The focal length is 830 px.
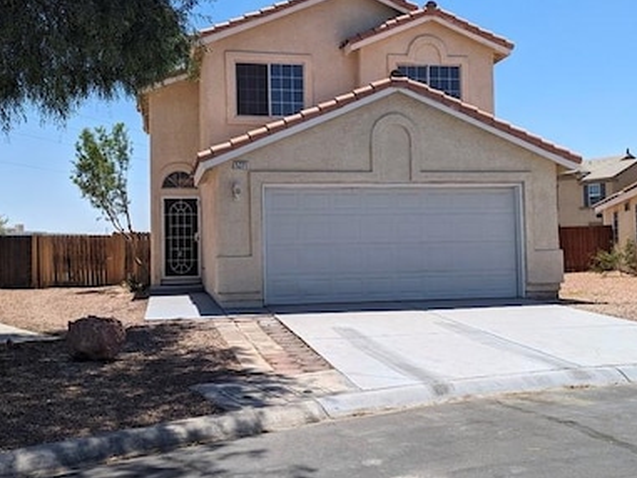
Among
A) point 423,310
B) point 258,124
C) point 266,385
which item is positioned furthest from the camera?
point 258,124

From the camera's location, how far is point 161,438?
23.0ft

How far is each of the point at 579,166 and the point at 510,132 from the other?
5.85 feet

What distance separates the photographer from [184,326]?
13.6m

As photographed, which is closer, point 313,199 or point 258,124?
point 313,199

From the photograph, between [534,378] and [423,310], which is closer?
[534,378]

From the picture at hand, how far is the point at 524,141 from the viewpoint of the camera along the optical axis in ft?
55.4

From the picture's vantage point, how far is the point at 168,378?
934 cm

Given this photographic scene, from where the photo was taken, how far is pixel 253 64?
66.0ft

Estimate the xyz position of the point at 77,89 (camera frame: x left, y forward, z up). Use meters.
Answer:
(3.28, 11.28, 2.04)

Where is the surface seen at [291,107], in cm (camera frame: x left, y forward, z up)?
(66, 2034, 324)

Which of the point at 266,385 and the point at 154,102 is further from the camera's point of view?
the point at 154,102

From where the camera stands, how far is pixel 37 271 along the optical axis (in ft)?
85.3

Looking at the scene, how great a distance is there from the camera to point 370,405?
8325 millimetres

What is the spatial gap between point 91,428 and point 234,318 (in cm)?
734

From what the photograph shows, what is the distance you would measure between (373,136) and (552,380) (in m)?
8.11

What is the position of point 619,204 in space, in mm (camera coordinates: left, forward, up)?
(-9934, 27072, 1132)

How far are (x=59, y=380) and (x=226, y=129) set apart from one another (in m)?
11.2

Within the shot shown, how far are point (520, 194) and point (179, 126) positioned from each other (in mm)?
9236

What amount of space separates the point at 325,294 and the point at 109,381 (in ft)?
25.2

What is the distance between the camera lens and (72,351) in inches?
407

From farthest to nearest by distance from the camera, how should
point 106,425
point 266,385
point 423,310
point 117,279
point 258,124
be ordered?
point 117,279 → point 258,124 → point 423,310 → point 266,385 → point 106,425

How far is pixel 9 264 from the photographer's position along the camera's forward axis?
85.2ft
